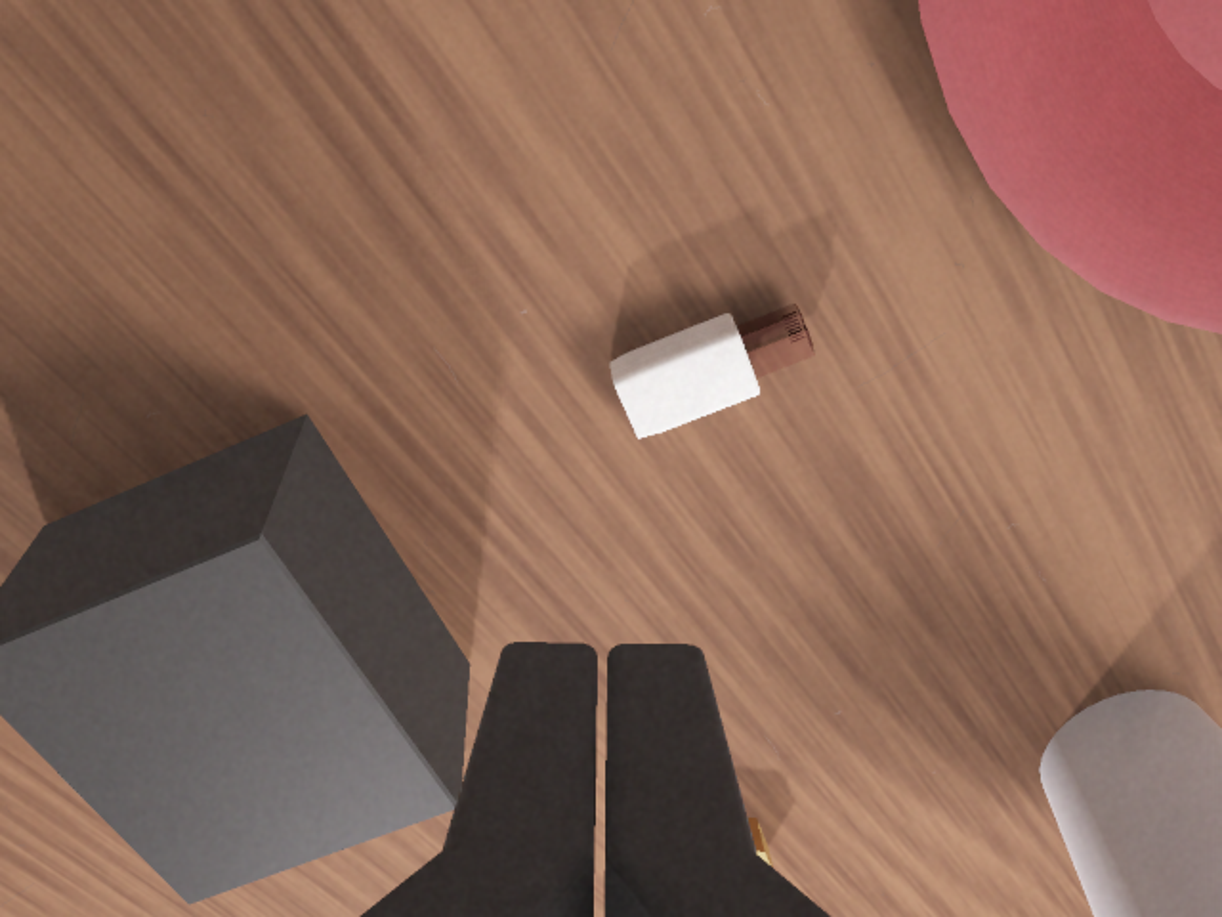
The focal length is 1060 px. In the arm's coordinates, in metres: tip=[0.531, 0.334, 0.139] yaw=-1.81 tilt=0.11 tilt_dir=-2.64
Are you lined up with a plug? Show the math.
Plug: pixel (707, 367)
Spot straight below the gripper: (557, 203)
Error right in the picture: about 0.034 m
Error up in the picture: about -0.034 m
Picture right, in the arm's axes = (cos(yaw), sin(yaw)) = (cos(-1.81), sin(-1.81)) = (-0.237, -0.972)
Picture up, in the arm's axes = (-sin(yaw), cos(yaw)) = (0.972, -0.237)
Move = error right * picture right + error up * picture up = 0.034 * (-0.237, -0.972) + (-0.034) * (0.972, -0.237) = (-0.041, -0.025) m
Target = tip + move = (0.531, 0.334) + (-0.041, -0.025) = (0.490, 0.309) m
Length of the move = sqrt((-0.041)^2 + (-0.025)^2) = 0.048 m
Lined up (within 0.02 m)? 0.048 >= 0.02, so no
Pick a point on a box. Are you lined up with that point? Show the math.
Box: pixel (235, 665)
Spot straight below the gripper: (557, 203)
Error right in the picture: about -0.072 m
Error up in the picture: about -0.084 m
Picture right, in the arm's axes = (cos(yaw), sin(yaw)) = (cos(-1.81), sin(-1.81)) = (-0.237, -0.972)
Picture up, in the arm's axes = (-sin(yaw), cos(yaw)) = (0.972, -0.237)
Move = error right * picture right + error up * picture up = -0.072 * (-0.237, -0.972) + (-0.084) * (0.972, -0.237) = (-0.065, 0.090) m
Target = tip + move = (0.531, 0.334) + (-0.065, 0.090) = (0.466, 0.424) m
Length of the move = sqrt((-0.065)^2 + 0.090^2) = 0.111 m
Lined up (within 0.02 m)? 0.111 >= 0.02, so no
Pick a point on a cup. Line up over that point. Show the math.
Cup: pixel (1140, 805)
Spot straight below the gripper: (557, 203)
Error right in the picture: about 0.157 m
Error up in the picture: about -0.156 m
Picture right, in the arm's axes = (cos(yaw), sin(yaw)) = (cos(-1.81), sin(-1.81)) = (-0.237, -0.972)
Picture up, in the arm's axes = (-sin(yaw), cos(yaw)) = (0.972, -0.237)
Move = error right * picture right + error up * picture up = 0.157 * (-0.237, -0.972) + (-0.156) * (0.972, -0.237) = (-0.189, -0.116) m
Target = tip + move = (0.531, 0.334) + (-0.189, -0.116) = (0.342, 0.218) m
Length of the move = sqrt((-0.189)^2 + (-0.116)^2) = 0.222 m
Lined up already (within 0.02 m)? 0.222 >= 0.02, so no
